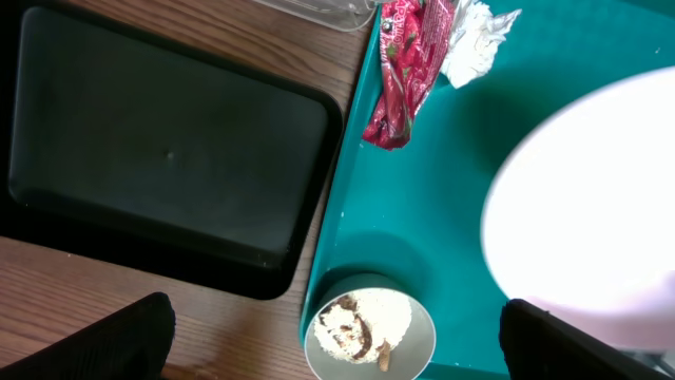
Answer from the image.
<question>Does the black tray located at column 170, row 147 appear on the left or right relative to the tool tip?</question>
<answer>Left.</answer>
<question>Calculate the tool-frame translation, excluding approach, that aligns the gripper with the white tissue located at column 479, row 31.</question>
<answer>Right: 4.1 inches, then up: 2.7 inches.</answer>
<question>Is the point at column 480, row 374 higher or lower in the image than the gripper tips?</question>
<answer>Lower.</answer>
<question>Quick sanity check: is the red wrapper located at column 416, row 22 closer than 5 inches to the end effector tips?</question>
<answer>No.</answer>
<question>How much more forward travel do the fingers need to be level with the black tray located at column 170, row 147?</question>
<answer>8.3 inches.</answer>
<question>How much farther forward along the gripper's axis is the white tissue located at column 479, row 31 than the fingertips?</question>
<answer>8.2 inches.</answer>
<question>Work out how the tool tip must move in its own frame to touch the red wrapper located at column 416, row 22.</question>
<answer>Right: 2.3 inches, then up: 2.9 inches, then forward: 8.4 inches.</answer>
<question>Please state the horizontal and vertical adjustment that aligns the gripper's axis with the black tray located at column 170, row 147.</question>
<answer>Left: 5.7 inches, then down: 0.9 inches.</answer>
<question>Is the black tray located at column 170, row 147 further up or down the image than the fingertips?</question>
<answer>Up.</answer>
